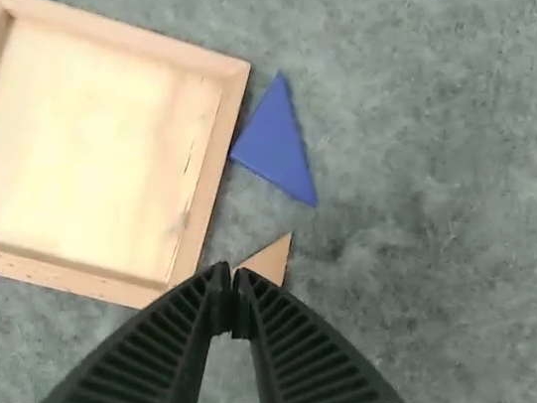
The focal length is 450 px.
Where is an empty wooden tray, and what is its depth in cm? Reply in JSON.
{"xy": [211, 174], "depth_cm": 20.4}
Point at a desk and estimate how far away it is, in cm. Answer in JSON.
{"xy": [435, 119], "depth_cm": 23.2}
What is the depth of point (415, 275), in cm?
22.2
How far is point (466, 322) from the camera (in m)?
0.223
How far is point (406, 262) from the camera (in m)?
0.222
